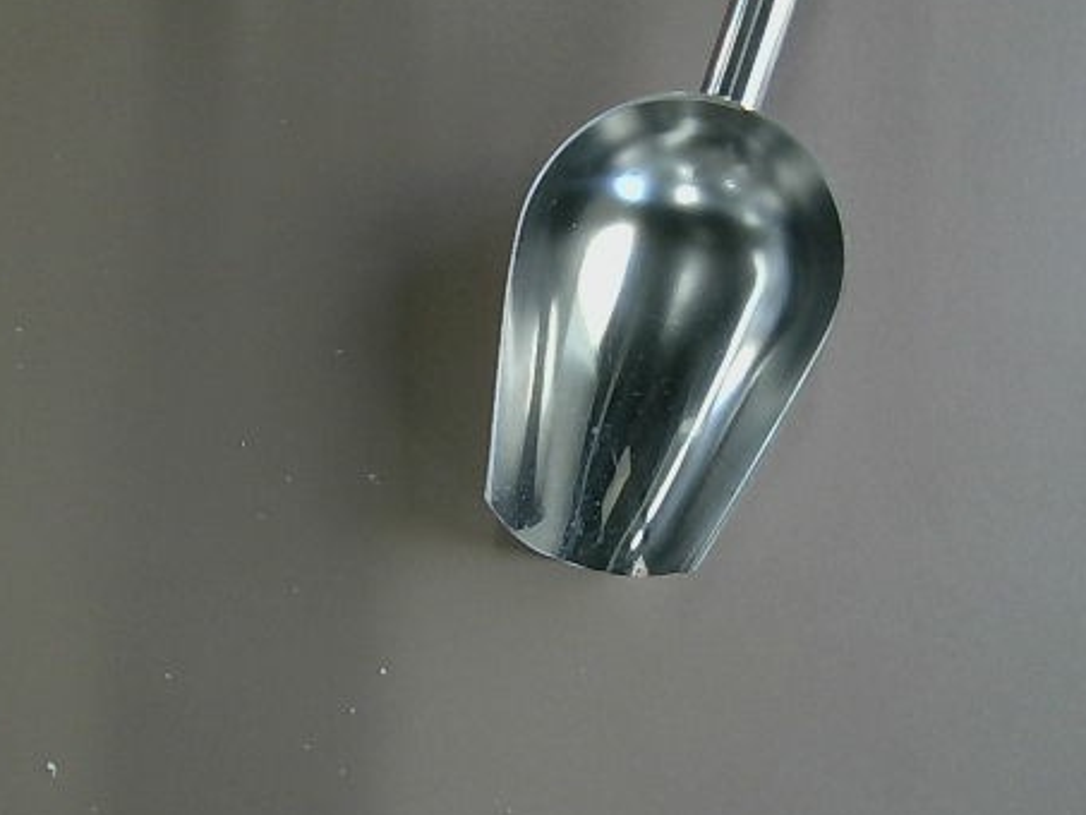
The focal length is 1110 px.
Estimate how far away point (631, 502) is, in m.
0.340
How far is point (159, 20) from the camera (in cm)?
36.1
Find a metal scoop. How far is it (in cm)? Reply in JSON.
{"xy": [674, 284], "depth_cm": 33.7}
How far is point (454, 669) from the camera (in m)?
0.359
